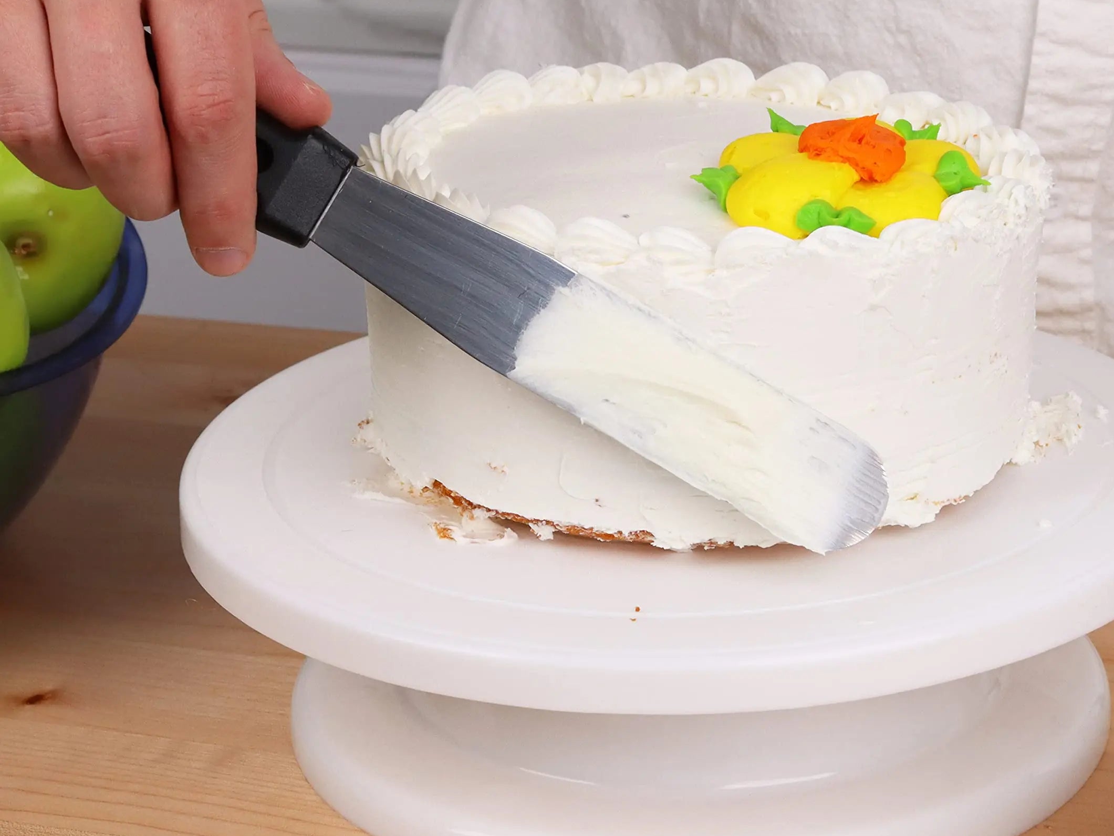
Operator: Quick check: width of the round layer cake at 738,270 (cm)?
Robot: 17.8 centimeters
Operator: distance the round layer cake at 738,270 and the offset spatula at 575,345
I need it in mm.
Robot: 47 millimeters
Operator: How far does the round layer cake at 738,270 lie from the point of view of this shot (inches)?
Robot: 25.7 inches
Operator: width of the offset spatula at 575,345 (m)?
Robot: 0.031 meters
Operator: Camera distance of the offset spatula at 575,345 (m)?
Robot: 0.644 meters
